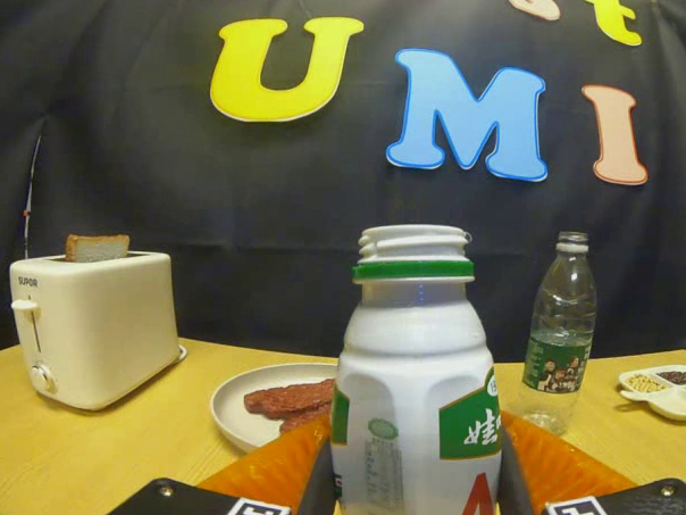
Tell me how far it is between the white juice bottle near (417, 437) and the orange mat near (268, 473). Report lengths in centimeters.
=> roughly 4.8 cm
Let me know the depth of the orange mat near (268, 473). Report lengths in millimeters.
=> roughly 93 mm
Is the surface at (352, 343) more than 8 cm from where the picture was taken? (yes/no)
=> yes
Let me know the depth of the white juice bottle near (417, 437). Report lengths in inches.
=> roughly 3.5 in
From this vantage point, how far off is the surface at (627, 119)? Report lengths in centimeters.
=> roughly 69.3 cm
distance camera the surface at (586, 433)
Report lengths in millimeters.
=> roughly 257 mm
